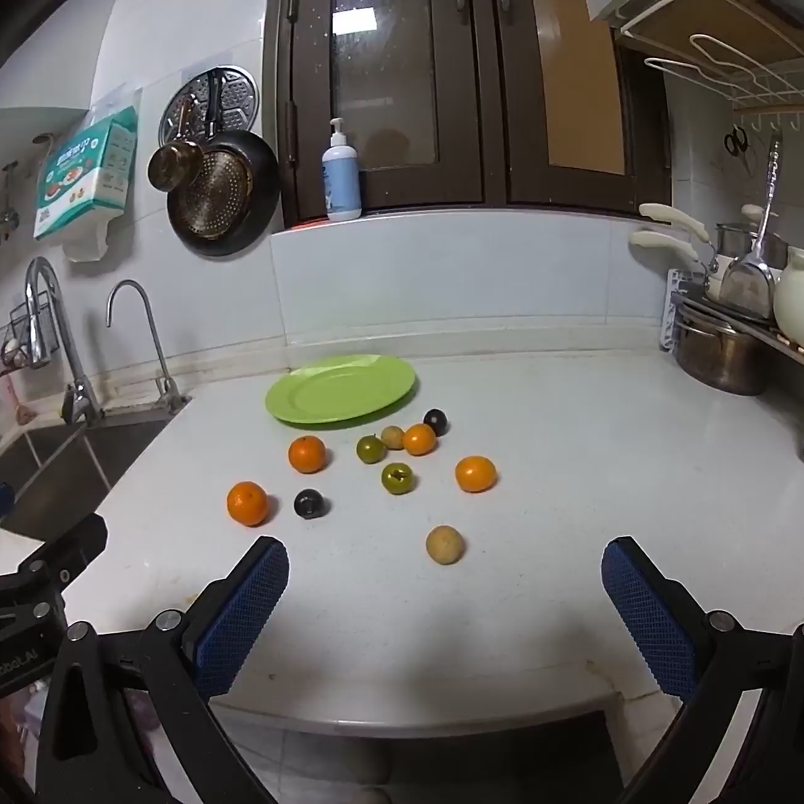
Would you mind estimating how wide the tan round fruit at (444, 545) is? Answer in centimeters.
Approximately 2.9 centimeters.
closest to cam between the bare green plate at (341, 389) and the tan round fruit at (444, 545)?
The tan round fruit is in front.
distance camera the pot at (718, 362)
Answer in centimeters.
Close to 48.9 centimeters.
